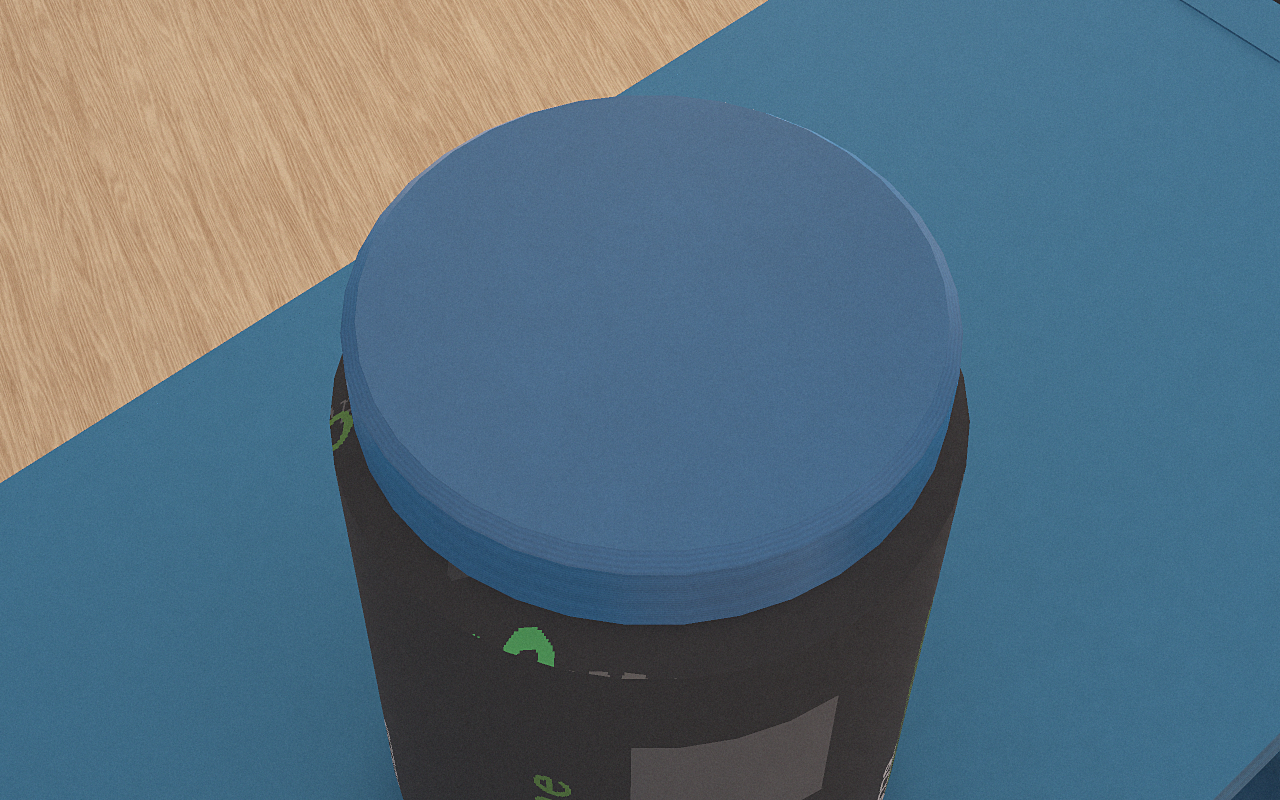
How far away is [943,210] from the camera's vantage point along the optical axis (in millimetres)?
409

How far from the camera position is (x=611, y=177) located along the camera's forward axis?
25.8cm

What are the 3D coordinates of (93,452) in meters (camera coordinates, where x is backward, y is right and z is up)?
(-0.369, -0.103, -0.010)

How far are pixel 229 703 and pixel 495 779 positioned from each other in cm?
8.5

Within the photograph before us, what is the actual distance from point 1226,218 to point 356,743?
21.0 cm

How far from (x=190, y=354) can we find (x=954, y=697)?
2.25 m

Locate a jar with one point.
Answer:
[648,458]

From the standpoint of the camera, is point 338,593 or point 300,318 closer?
point 338,593

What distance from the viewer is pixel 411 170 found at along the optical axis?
270.1 centimetres

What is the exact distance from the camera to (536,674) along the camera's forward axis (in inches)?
9.43

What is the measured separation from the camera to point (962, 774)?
33.1 centimetres

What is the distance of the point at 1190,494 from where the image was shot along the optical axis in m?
0.37

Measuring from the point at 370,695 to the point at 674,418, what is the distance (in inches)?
4.95

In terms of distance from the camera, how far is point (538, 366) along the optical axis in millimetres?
239

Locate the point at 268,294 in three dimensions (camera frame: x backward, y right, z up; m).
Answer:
(-2.563, -0.485, 0.138)

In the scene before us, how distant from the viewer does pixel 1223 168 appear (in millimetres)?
417

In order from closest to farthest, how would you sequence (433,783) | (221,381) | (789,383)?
(789,383)
(433,783)
(221,381)

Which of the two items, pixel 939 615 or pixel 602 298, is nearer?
pixel 602 298
